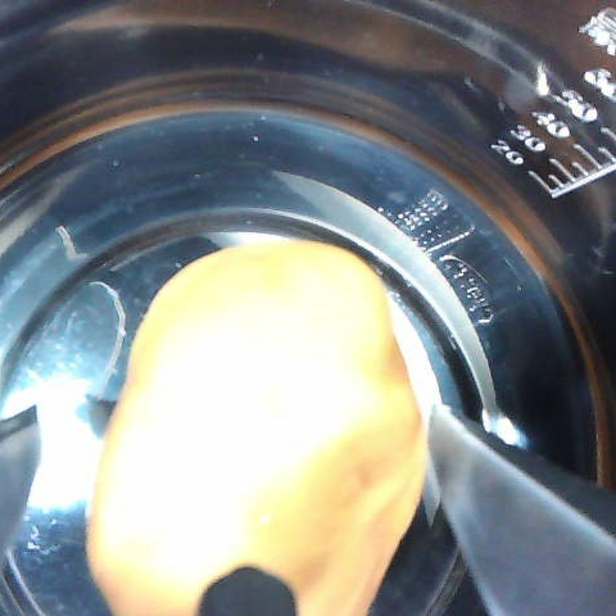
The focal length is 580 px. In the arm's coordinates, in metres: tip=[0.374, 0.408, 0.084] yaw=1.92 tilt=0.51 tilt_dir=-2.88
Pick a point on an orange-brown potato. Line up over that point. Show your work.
Orange-brown potato: at (261, 425)
Going straight down, the gripper lands at: (238, 417)
Gap right in the picture ≈ 0.001 m
Gap up in the picture ≈ 0.002 m
Picture right, in the arm's axes = (cos(yaw), sin(yaw)) = (cos(1.92), sin(1.92)) = (-0.342, 0.940)
Picture up, in the arm's axes = (-sin(yaw), cos(yaw)) = (-0.940, -0.342)
Move = gap right × picture right + gap up × picture up = 0.001 × (-0.342, 0.940) + 0.002 × (-0.940, -0.342) = (-0.002, 0.000) m
New position = tip + move = (0.374, 0.408) + (-0.002, 0.000) = (0.372, 0.408) m
Distance to move = √((-0.002)² + 0.000²) = 0.002 m
Lined up before the move (within 0.02 m)? 0.002 < 0.02, so yes
